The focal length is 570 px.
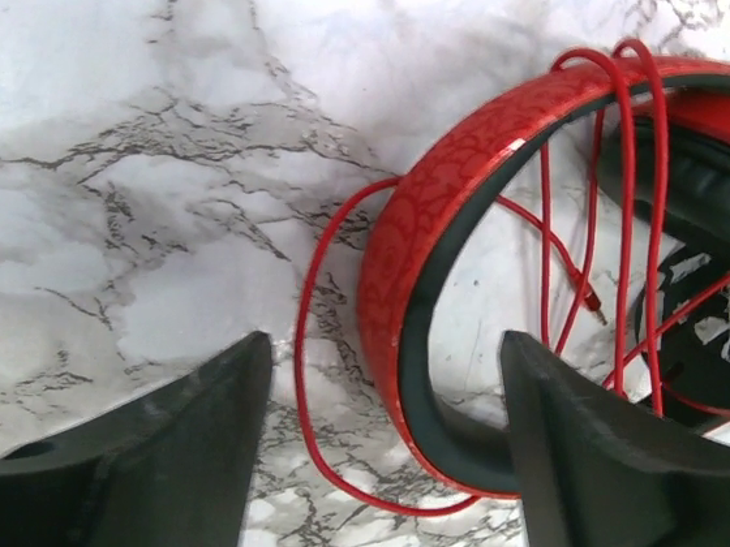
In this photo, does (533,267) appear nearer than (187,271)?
No

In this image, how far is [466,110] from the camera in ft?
0.630

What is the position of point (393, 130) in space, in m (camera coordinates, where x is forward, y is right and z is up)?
(0.184, 0.010, 0.047)

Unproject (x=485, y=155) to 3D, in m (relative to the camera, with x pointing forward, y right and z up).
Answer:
(0.149, 0.033, 0.032)

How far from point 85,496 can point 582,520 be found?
0.067m

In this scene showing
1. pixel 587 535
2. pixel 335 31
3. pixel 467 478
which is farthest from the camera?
pixel 467 478

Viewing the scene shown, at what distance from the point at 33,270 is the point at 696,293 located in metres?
0.248

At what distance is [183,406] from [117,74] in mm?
97

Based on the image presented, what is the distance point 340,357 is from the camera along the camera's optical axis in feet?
0.663

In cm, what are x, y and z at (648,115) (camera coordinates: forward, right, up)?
(16.5, 8.7, 4.9)

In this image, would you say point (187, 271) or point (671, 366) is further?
point (671, 366)

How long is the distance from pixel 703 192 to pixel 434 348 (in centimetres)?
10.8

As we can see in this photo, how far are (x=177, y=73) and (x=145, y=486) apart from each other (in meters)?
0.114

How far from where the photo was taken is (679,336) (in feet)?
0.761

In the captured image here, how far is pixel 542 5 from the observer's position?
0.628 ft

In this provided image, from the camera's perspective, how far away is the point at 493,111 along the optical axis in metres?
0.161

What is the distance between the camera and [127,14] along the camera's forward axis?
14.7 centimetres

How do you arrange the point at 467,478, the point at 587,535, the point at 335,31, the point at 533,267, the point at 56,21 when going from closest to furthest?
the point at 587,535, the point at 56,21, the point at 335,31, the point at 467,478, the point at 533,267

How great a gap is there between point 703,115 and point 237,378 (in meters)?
0.152

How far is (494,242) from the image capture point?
0.702 feet

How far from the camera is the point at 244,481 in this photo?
0.126 meters

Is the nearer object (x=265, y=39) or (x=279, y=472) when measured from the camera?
(x=265, y=39)

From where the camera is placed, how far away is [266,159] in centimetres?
17.1
